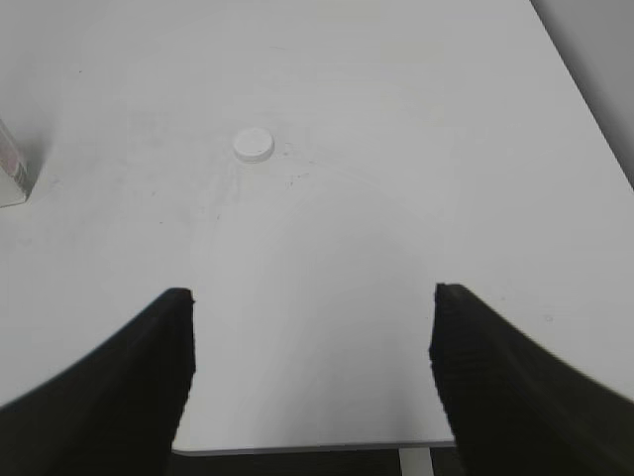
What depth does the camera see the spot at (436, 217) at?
About 42.7 cm.
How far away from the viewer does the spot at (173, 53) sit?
Maybe 56.6 cm.
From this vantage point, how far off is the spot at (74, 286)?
38.6 cm, roughly.
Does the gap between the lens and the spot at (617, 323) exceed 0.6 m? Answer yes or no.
No
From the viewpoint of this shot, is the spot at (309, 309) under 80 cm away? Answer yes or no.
Yes
